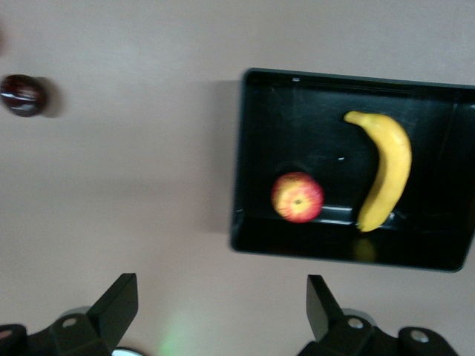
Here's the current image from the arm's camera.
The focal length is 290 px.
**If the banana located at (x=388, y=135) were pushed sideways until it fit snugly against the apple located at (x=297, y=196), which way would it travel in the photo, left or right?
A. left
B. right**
A.

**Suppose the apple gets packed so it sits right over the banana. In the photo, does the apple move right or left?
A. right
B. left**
A.

